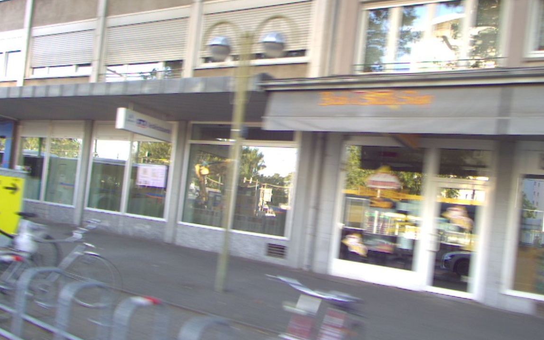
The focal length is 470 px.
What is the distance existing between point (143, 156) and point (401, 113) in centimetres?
867

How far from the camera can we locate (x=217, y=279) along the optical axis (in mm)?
8172

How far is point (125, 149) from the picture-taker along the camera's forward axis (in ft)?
46.4

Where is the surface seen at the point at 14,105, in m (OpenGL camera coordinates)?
(-7.10, 1.68, -13.51)

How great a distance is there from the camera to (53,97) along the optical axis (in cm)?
1165

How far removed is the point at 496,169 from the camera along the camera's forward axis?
328 inches

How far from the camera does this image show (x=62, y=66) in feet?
51.2

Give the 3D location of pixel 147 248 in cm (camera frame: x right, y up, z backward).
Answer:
(-296, -181, -1119)

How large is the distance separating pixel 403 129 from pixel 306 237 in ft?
13.1

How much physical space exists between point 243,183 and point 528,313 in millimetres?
6899

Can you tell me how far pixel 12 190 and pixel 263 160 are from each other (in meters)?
5.60

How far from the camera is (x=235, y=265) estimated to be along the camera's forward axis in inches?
387

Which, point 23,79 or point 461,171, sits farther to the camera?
point 23,79

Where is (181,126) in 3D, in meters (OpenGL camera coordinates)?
(-2.35, 1.06, -12.46)

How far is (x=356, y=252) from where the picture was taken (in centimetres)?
953

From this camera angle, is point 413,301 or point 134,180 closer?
point 413,301

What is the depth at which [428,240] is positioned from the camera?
8.85 meters

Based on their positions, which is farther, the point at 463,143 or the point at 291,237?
the point at 291,237

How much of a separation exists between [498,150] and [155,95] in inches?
267

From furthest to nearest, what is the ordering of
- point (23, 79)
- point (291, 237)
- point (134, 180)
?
point (23, 79), point (134, 180), point (291, 237)

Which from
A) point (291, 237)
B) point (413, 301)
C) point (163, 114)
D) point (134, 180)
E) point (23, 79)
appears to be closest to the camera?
point (413, 301)

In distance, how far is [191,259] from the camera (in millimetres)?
10152

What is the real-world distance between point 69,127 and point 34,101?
2.42 meters
